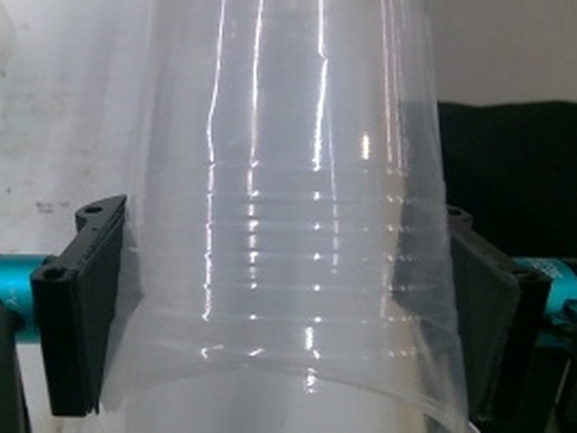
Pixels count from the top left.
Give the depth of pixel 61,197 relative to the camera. 216 millimetres
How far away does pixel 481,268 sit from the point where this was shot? 82 millimetres
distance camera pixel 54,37 252 millimetres
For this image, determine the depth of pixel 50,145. 226 millimetres
